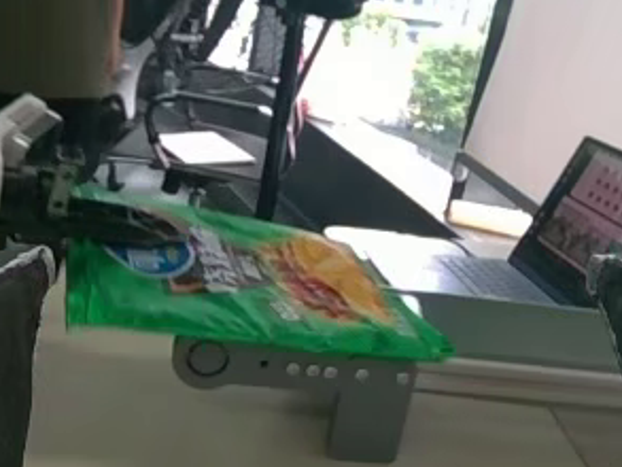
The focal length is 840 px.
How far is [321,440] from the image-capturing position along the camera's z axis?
1.678 feet

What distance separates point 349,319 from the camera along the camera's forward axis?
18.04 inches

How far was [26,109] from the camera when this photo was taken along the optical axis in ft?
1.50

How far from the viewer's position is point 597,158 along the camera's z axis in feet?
3.68

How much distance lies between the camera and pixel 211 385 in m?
0.45

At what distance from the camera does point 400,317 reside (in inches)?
18.75
